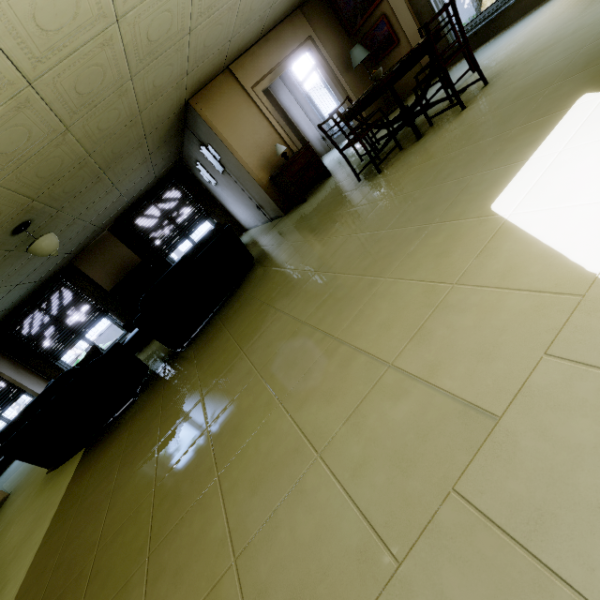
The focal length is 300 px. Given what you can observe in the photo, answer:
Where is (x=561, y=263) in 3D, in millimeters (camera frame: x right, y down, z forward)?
(976, -135, 1121)

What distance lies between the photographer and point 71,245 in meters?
7.40

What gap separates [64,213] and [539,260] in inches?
273

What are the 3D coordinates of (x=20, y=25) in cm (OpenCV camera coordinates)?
(-203, -199, 218)

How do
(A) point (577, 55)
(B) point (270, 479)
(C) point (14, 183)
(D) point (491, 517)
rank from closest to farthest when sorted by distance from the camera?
1. (D) point (491, 517)
2. (B) point (270, 479)
3. (A) point (577, 55)
4. (C) point (14, 183)

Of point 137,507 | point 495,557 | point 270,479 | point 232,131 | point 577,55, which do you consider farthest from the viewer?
point 232,131

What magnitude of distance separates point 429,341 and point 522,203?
90 cm

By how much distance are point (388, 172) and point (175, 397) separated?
344 cm

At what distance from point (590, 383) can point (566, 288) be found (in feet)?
1.26

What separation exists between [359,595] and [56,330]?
10.6 metres

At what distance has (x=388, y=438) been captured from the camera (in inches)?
43.0

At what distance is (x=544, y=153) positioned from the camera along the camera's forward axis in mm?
1694

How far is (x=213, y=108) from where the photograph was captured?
230 inches

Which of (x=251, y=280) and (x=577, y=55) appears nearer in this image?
(x=577, y=55)

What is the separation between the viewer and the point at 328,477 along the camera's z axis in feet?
3.76

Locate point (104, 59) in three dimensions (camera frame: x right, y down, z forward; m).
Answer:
(-2.03, -2.50, 3.11)

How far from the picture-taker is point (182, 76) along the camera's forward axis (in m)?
4.74

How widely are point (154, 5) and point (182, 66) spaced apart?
5.08 ft

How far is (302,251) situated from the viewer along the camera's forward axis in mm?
3650

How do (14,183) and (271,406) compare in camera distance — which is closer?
(271,406)

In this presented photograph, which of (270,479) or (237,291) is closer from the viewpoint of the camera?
(270,479)

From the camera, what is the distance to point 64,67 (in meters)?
2.80

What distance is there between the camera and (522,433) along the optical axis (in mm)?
827
